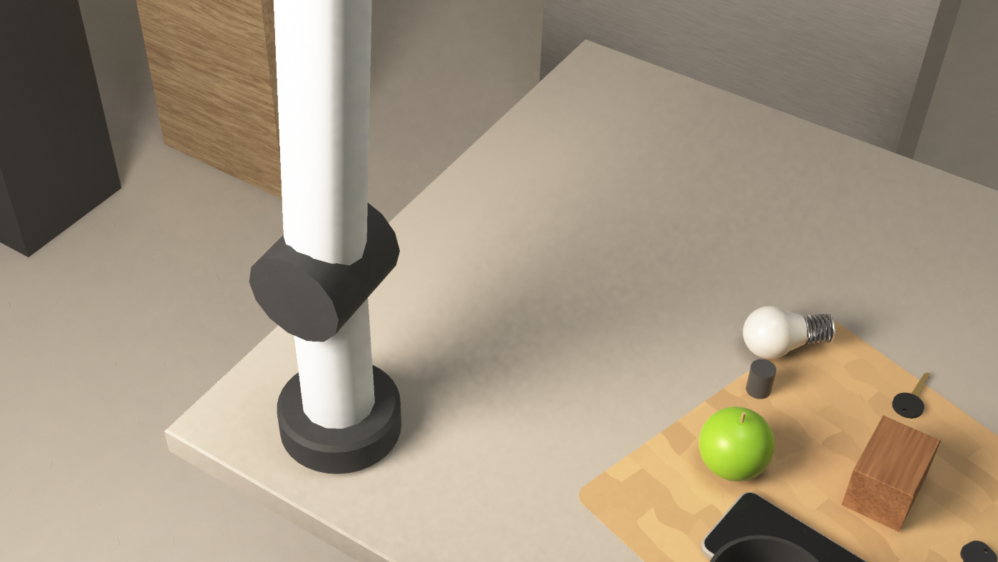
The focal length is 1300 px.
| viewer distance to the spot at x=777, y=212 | 1.292m |
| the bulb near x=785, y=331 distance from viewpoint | 1.119m |
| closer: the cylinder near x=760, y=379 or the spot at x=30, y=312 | the cylinder near x=760, y=379 |
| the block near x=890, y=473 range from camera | 1.002m |
